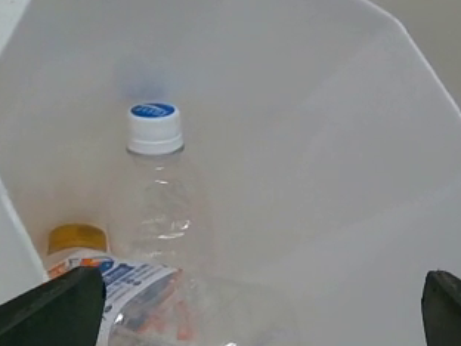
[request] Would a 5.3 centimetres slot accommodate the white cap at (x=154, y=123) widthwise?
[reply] yes
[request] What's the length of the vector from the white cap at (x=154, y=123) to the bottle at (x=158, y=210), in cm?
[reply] Approximately 5.1 centimetres.
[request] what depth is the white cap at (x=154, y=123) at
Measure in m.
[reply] Around 0.318 metres.
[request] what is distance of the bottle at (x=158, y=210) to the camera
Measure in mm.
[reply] 337 millimetres.
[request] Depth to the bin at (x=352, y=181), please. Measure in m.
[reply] Its depth is about 0.330 metres.
